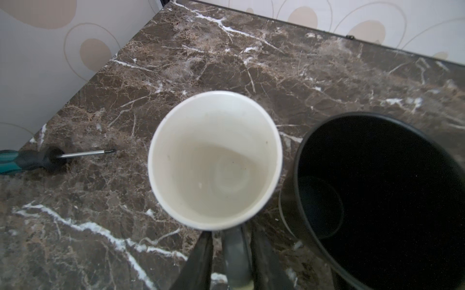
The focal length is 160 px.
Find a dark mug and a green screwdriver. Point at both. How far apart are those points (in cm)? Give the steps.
Dark mug: pixel (372, 197), depth ≈ 13.2 cm
Green screwdriver: pixel (50, 156), depth ≈ 20.2 cm
Difference across the image ≈ 34.1 cm
Depth difference = 20.2 − 13.2 = 7.0 cm
Straight-line distance = √(difference across the image² + depth difference²) = √(34.1² + 7.0²) = 34.8 cm
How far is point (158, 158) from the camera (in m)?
0.102
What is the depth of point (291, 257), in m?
0.160
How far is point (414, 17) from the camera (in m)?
0.245
